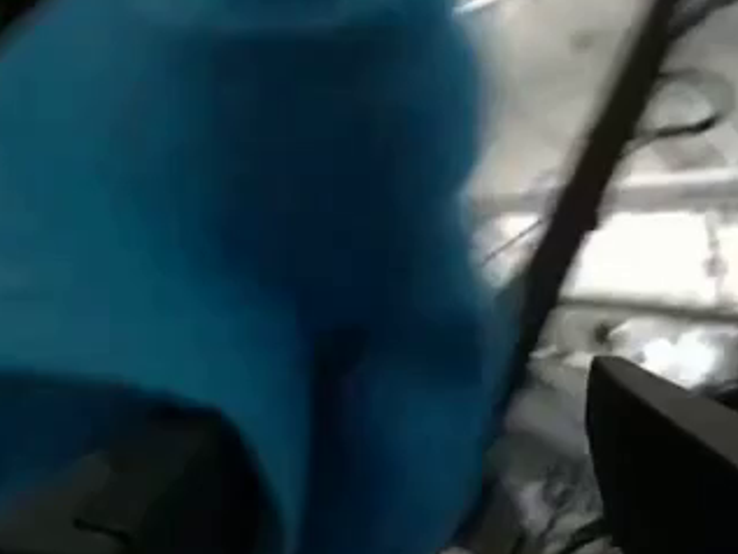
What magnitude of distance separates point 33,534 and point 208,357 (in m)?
0.037

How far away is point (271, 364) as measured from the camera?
10.3cm

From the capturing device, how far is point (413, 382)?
0.386 ft

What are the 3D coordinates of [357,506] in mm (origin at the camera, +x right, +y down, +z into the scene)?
(-2, 36, 118)

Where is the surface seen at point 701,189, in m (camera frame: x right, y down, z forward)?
(1.758, -0.462, 3.944)

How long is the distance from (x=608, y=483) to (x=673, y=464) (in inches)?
0.67

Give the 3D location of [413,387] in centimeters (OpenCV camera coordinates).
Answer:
(0.7, 1.7, 11.8)

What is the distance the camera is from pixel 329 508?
0.384 feet

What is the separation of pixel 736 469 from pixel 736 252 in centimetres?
440.4

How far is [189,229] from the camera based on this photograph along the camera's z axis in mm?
108

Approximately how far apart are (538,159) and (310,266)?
328.6cm

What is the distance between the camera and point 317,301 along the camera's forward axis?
0.376 feet

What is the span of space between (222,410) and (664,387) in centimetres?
5.3

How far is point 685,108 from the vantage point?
12.286 feet

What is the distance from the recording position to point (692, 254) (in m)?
4.070

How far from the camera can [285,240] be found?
0.111m

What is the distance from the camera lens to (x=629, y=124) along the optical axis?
672 mm
